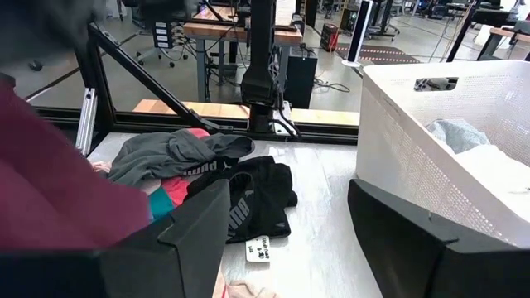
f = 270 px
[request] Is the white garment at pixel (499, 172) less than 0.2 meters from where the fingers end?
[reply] No.
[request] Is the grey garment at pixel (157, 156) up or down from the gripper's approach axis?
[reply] Down.
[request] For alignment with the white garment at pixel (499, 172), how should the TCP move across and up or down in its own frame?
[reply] Right by 0.321 meters and down by 0.108 meters.
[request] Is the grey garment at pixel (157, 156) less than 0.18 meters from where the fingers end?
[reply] No.
